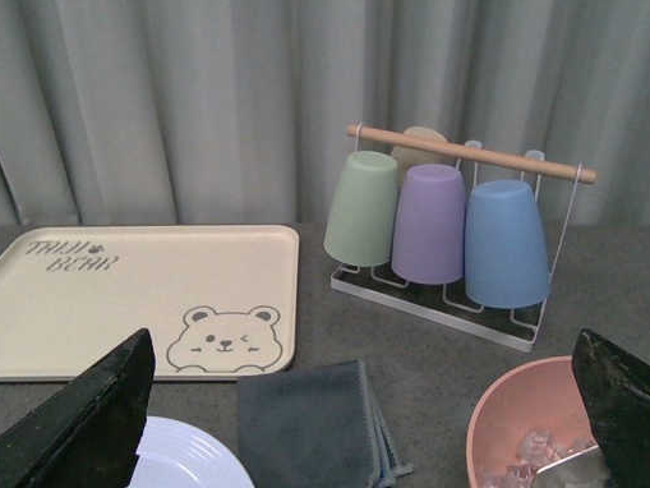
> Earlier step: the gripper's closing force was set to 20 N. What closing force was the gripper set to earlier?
20 N
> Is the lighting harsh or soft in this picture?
The lighting is soft and fairly even, without harsh glare.
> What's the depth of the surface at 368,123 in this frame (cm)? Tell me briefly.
Roughly 67.0 cm.
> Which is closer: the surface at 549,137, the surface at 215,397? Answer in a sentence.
The surface at 215,397 is closest.
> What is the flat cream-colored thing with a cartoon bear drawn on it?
It looks like a rectangular tray with rounded corners.
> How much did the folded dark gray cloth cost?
The photo can't show what the cloth cost.
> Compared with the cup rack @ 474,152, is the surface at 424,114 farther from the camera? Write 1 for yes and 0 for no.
1
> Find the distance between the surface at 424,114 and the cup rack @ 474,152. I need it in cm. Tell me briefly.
Straight line: 17.6 cm.
